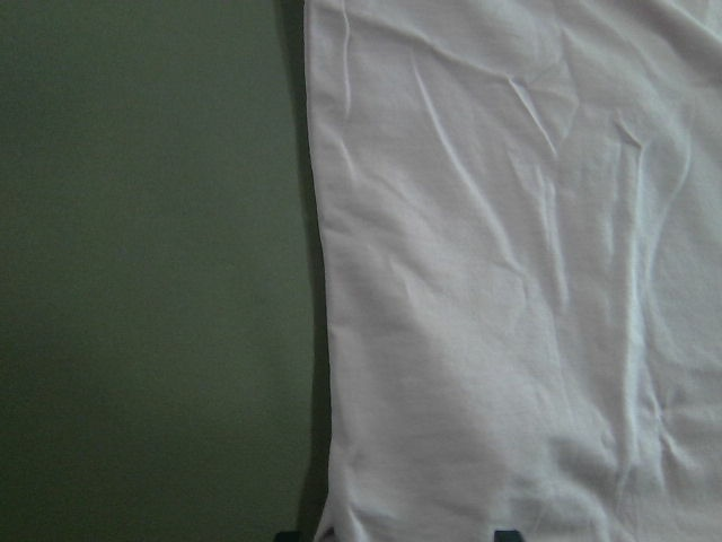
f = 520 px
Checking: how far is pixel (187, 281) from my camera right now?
16.7 cm.

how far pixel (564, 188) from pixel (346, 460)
13.4 cm.

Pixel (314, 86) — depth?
19.1 cm.

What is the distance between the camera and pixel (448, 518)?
17.1 cm.

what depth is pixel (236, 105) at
18.3 cm.

